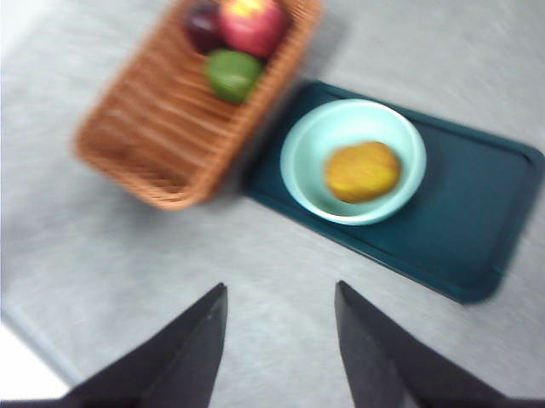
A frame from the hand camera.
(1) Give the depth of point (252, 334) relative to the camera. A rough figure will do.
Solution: 36 cm
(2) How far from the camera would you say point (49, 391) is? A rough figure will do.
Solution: 39 cm
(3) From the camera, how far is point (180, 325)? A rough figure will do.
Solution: 9 cm
